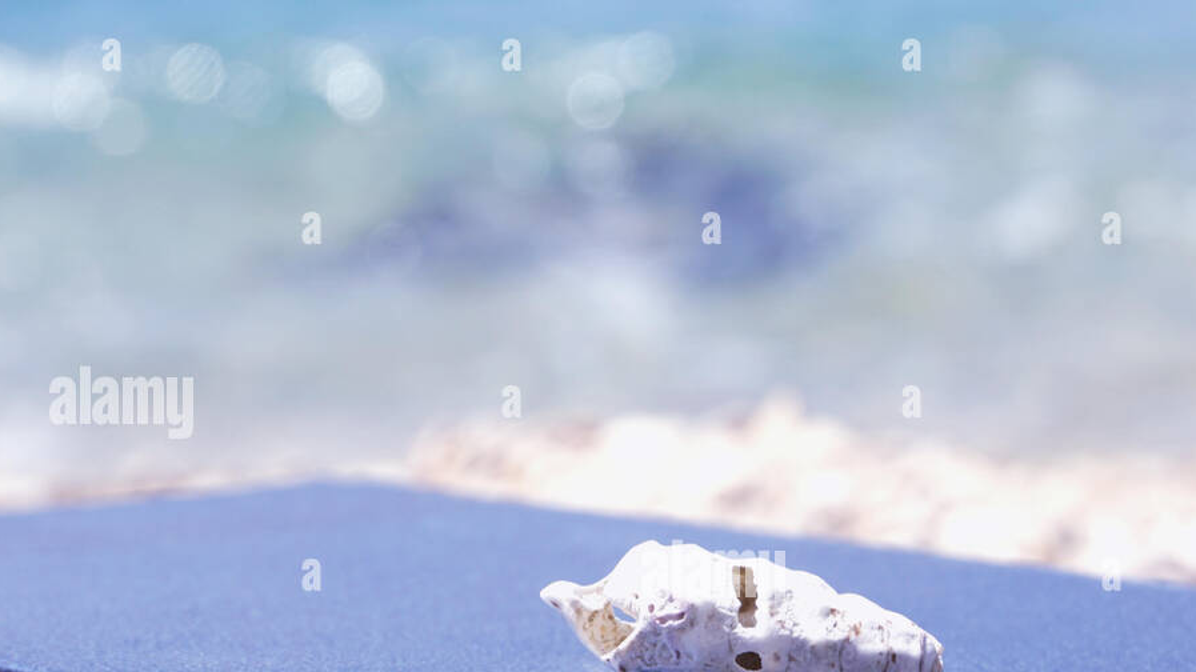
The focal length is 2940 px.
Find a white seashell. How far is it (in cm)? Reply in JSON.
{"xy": [743, 628], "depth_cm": 31.7}
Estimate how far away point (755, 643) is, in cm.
31.8
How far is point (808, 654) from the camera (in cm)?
31.9
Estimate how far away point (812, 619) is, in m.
0.317
